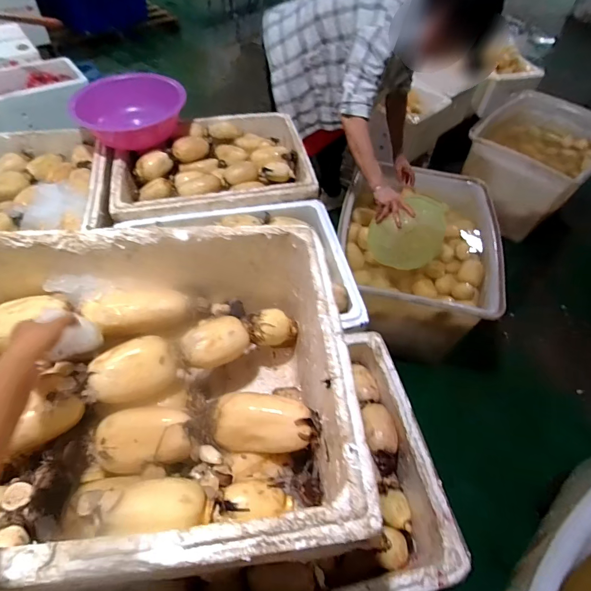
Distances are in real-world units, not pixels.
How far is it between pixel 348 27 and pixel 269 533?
1197 millimetres

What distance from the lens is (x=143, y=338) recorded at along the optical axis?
0.568 metres

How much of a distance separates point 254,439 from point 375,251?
837mm

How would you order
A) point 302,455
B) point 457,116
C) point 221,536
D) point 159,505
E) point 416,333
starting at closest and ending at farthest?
point 221,536
point 159,505
point 302,455
point 416,333
point 457,116

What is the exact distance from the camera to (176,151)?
3.701 ft

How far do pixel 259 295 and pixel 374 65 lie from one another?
2.421 ft

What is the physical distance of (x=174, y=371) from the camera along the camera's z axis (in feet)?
1.895

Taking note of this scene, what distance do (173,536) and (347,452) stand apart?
182 mm

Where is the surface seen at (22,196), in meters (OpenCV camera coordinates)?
(-0.751, -0.273, 1.021)

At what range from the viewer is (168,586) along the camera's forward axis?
53.9cm

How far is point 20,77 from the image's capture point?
77.05 inches

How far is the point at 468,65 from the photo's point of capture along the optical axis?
1.041m

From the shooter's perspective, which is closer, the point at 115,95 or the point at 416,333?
the point at 115,95

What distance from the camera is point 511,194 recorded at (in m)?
1.651

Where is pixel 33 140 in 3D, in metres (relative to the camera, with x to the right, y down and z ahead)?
(-0.830, -0.492, 1.175)

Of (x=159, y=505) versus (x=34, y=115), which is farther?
(x=34, y=115)

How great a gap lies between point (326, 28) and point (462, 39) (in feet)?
1.243

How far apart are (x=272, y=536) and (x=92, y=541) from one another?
0.519 ft

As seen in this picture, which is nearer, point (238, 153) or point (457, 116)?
point (238, 153)

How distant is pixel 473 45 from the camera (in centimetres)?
104.1

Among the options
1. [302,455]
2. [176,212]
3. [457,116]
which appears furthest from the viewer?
[457,116]

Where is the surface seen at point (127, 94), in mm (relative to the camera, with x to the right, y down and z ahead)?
(-515, -615, 1137)

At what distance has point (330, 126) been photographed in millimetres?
1316
